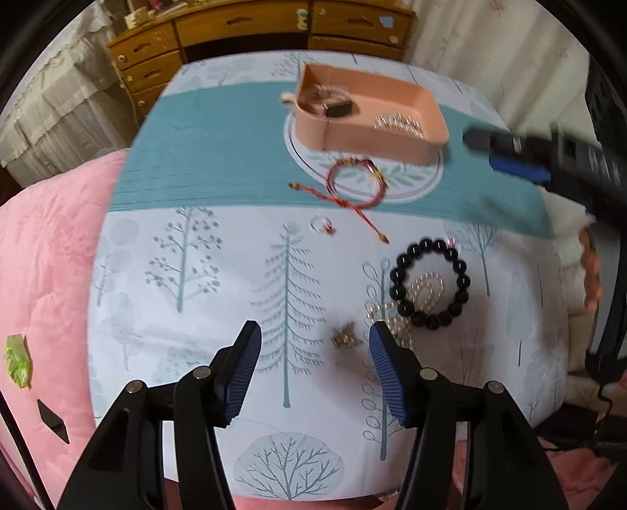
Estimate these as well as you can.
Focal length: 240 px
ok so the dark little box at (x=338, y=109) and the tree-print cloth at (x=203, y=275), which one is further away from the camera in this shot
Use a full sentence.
Between the dark little box at (x=338, y=109) and the tree-print cloth at (x=203, y=275), the object deeper in the scene is the dark little box.
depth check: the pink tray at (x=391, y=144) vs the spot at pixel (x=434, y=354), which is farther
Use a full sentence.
Comparing the spot at pixel (x=434, y=354) and the pink tray at (x=391, y=144), the more distant object is the pink tray at (x=391, y=144).
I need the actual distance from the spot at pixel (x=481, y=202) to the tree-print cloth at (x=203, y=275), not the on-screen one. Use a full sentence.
The Euclidean distance from the spot at pixel (x=481, y=202) to the tree-print cloth at (x=203, y=275) measures 32.7 centimeters.
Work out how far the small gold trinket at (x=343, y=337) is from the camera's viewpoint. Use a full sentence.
In camera coordinates, the small gold trinket at (x=343, y=337) has a depth of 19.5 centimeters.
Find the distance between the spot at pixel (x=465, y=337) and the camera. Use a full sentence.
From the lens, the spot at pixel (x=465, y=337) is about 19.8 centimeters away.
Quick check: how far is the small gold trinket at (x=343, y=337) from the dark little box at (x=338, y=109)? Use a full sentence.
Measured in 3D, the distance from the small gold trinket at (x=343, y=337) to the dark little box at (x=338, y=109) is 25.5 centimeters.
